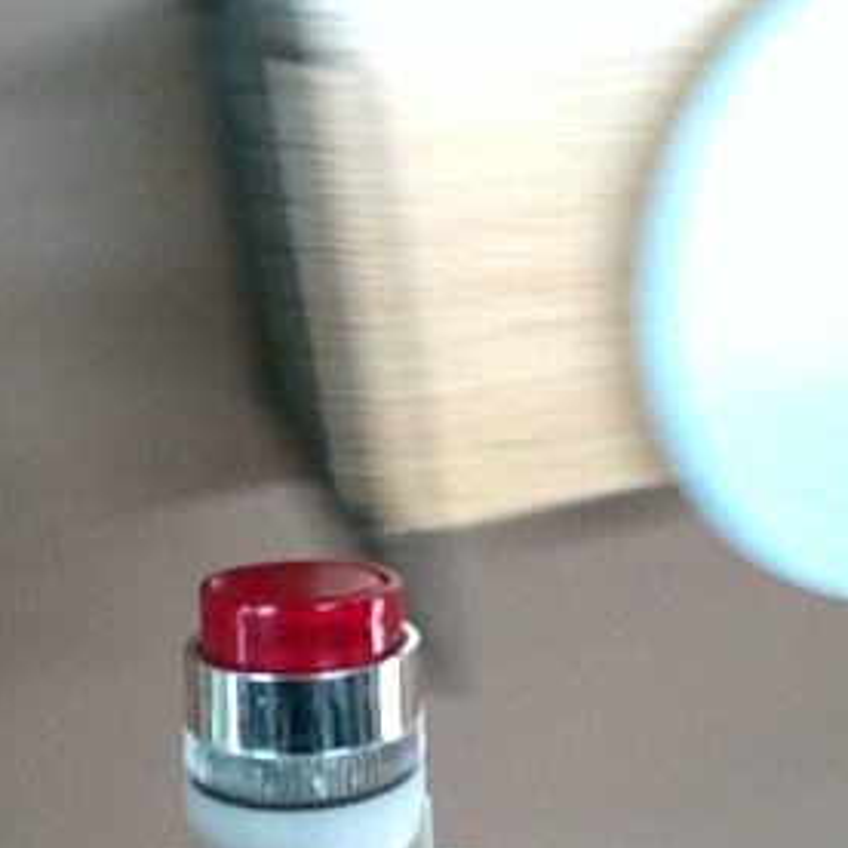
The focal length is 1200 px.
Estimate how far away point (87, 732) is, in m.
0.490
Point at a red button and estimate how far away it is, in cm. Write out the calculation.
Position in the image: (271, 616)
Edge pixels: (201, 617), (400, 617)
Apparent size = 400 − 201 = 199 px
Physical size ≈ 2.3 cm
Depth = focal length × physical size ÷ apparent size = 1200 × 2.3 ÷ 199 = 13.9 cm
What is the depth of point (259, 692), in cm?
13.4
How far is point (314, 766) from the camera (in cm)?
13.4
